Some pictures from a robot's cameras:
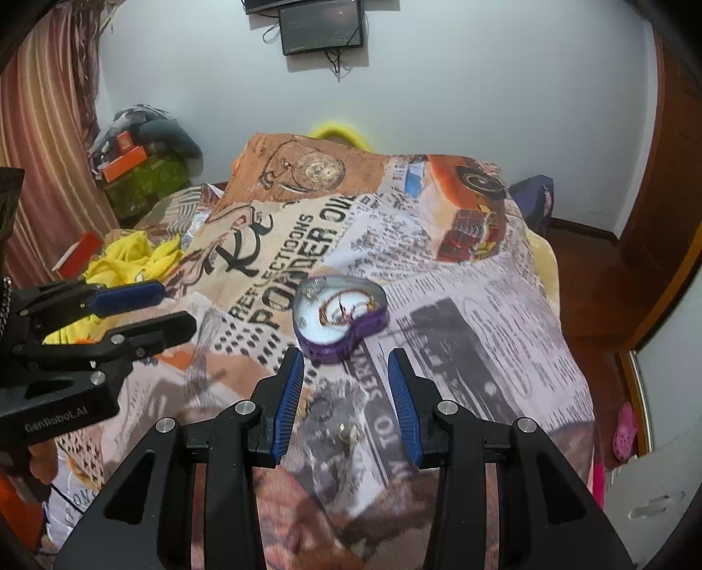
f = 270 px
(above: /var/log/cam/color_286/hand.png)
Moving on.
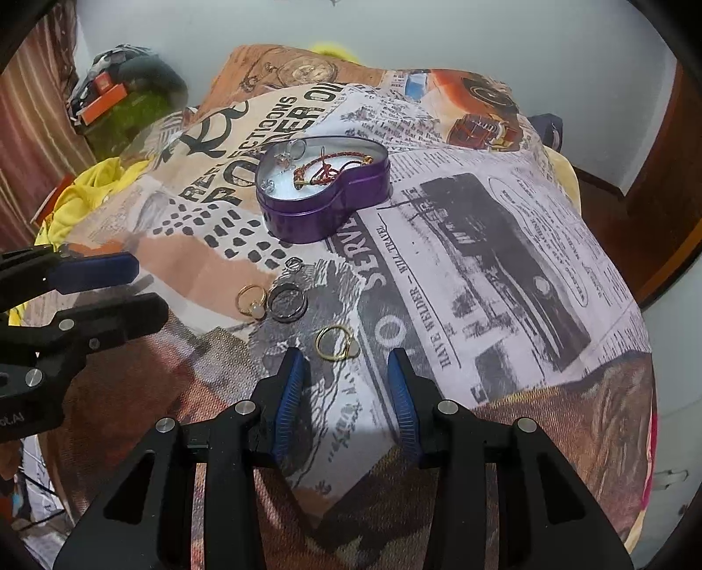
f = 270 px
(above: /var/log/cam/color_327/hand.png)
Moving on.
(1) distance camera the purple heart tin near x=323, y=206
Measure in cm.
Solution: The purple heart tin near x=323, y=206 is at a depth of 15.7 cm.
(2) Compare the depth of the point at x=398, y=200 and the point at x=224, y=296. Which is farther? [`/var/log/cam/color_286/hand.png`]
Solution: Ranking the point at x=398, y=200 and the point at x=224, y=296 by depth, the farther comes out as the point at x=398, y=200.
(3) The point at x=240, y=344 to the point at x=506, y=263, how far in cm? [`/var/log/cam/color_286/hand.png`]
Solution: From the point at x=240, y=344 to the point at x=506, y=263 it is 37.6 cm.
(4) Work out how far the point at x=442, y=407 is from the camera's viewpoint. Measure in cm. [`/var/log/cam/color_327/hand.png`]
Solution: Measured from the camera, the point at x=442, y=407 is 7.7 cm away.
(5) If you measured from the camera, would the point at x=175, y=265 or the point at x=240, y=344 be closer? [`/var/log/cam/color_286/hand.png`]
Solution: Weighing the point at x=175, y=265 against the point at x=240, y=344 for camera distance, the nearer is the point at x=240, y=344.
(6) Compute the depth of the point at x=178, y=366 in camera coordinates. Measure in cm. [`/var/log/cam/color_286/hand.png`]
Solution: The point at x=178, y=366 sits 21.9 cm from the camera.
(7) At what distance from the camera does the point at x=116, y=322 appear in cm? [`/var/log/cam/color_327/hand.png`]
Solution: Seen from the camera, the point at x=116, y=322 lies at a depth of 7.7 cm.
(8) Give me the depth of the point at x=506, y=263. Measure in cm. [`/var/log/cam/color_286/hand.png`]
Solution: The point at x=506, y=263 sits 35.2 cm from the camera.
